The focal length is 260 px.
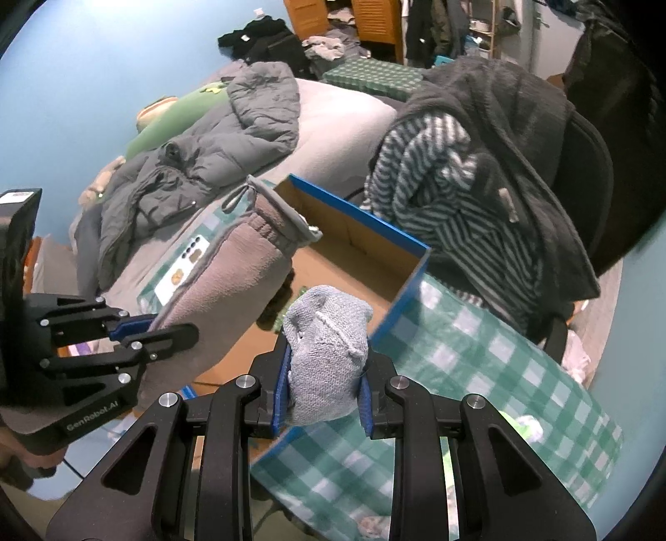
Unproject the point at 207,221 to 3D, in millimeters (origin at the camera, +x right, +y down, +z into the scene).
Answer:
(-242, -102, 499)

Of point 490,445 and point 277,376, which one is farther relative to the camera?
point 277,376

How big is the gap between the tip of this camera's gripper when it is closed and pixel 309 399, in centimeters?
4.6

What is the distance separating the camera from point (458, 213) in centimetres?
46.8

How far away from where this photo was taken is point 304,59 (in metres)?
1.468

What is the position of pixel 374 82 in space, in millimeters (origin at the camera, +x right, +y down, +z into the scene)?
(315, -1142, 1247)

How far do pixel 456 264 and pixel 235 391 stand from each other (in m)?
0.548

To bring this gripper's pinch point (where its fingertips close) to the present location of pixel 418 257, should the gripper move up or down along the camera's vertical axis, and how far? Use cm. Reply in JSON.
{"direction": "up", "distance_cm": 4.9}

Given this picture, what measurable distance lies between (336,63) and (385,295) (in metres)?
1.920

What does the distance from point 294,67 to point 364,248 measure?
1817mm

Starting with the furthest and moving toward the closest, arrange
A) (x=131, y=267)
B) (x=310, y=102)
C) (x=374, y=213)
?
(x=310, y=102) > (x=131, y=267) > (x=374, y=213)

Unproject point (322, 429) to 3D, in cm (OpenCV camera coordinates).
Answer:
(0.0, 21.0, 29.1)

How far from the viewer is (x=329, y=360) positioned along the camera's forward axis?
8.5cm

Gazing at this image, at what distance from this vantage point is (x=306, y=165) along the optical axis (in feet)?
2.938

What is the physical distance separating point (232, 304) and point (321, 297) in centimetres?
8.3

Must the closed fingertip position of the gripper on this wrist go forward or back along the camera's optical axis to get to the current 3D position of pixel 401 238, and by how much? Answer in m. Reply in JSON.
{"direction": "forward", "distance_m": 0.138}

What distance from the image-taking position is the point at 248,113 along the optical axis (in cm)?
89.7

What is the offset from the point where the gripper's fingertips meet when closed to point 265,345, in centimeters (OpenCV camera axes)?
(-8.4, 7.5, 23.0)

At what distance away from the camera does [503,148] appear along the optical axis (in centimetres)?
29.9

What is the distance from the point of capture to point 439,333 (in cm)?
31.1

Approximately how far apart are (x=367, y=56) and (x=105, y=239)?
247.3 centimetres

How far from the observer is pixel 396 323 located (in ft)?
1.090

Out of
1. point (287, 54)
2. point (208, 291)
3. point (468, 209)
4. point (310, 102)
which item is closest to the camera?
point (208, 291)

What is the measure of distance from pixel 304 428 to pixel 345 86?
1.816m

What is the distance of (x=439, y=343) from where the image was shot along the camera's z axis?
30.5 cm

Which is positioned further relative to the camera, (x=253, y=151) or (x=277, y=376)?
(x=253, y=151)

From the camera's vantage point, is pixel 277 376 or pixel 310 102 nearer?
pixel 277 376
